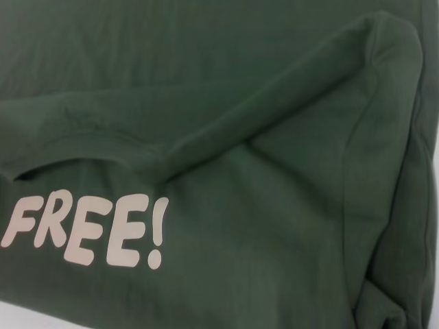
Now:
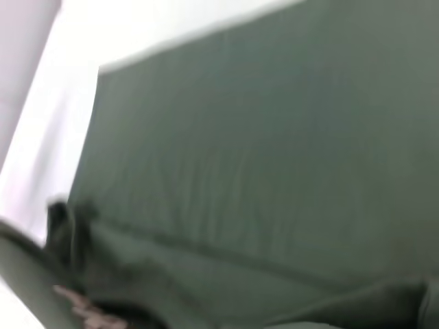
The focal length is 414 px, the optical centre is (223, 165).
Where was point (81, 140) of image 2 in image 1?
out of view
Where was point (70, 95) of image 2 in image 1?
out of view
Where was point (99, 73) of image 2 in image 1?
out of view
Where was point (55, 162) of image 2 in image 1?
out of view
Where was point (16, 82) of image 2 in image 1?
out of view
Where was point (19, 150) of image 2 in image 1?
out of view
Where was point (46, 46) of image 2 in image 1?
out of view
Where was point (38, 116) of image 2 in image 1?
out of view
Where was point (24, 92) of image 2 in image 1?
out of view
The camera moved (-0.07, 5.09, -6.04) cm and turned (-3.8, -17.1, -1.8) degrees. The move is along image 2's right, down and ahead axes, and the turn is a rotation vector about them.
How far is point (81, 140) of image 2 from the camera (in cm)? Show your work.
Same point in image 1: out of view, so can't triangulate
Depth ≈ 62.2 cm
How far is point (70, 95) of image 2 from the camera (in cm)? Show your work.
Same point in image 1: out of view, so can't triangulate
Depth ≈ 69.3 cm
